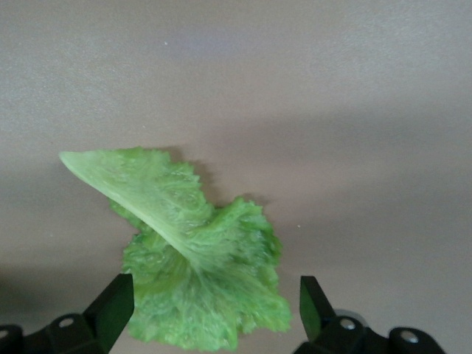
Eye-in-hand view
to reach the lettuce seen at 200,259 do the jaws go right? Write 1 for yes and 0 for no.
0
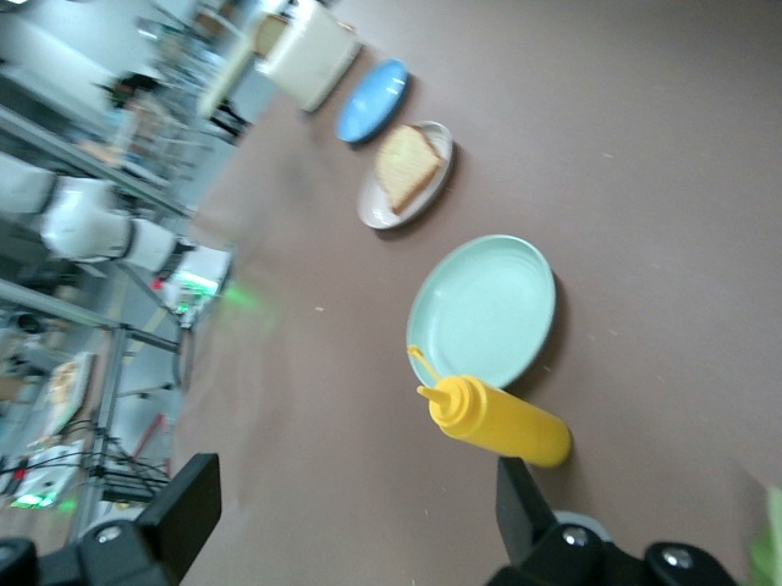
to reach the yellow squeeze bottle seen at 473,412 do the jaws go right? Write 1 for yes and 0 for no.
1
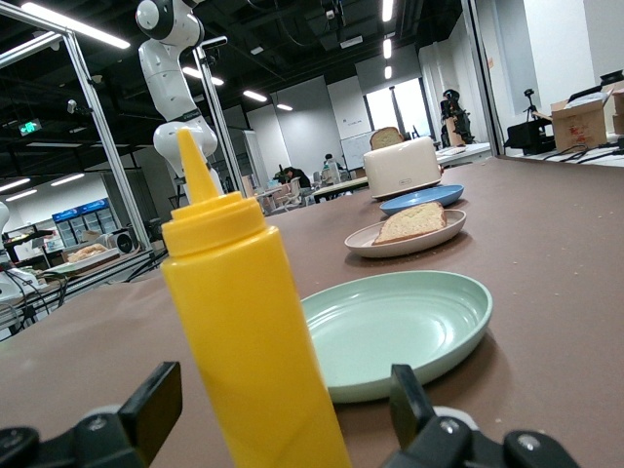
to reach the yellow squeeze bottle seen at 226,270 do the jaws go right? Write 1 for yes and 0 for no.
0
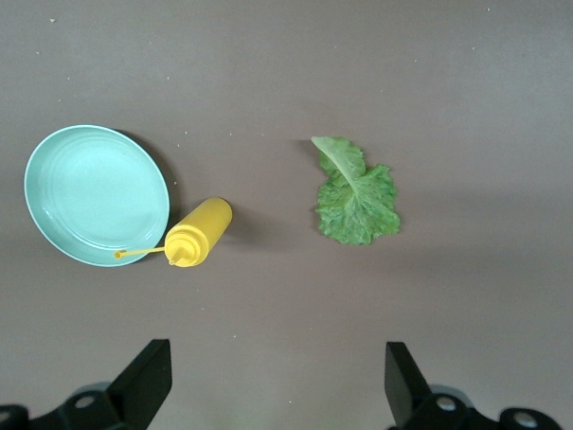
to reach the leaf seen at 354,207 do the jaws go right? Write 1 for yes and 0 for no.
1
